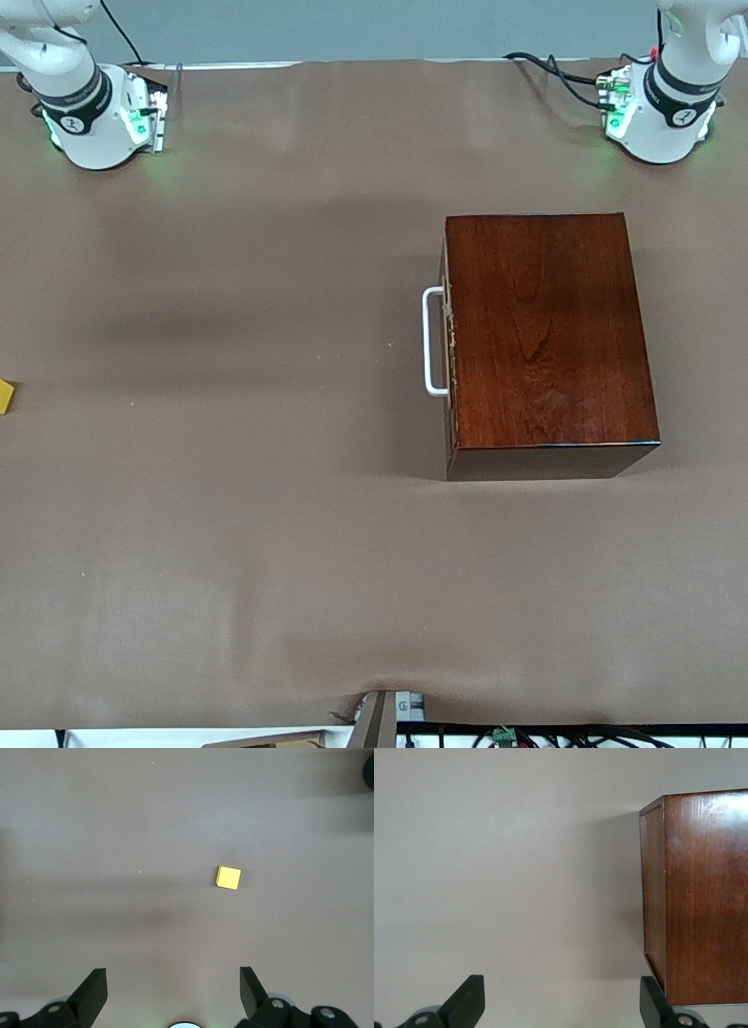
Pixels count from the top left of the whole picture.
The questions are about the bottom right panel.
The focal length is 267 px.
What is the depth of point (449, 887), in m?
0.653
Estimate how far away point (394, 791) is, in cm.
61.9
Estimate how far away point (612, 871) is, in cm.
62.2
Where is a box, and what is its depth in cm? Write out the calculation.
Pixel: (727, 894)
Endpoints: (717, 791), (723, 1003)
Apparent span = √((723 − 717)² + (1003 − 791)²) = 212 px
True span ≈ 33.6 cm
Distance = focal length × true span / apparent span = 267 × 33.6 / 212 = 42.3 cm
